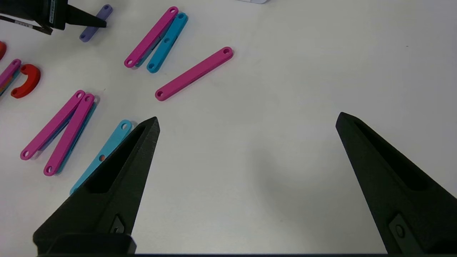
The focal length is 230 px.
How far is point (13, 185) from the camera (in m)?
0.335
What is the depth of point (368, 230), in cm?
22.0
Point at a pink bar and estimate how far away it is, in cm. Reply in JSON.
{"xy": [222, 55], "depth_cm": 32.8}
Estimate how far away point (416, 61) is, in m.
0.275
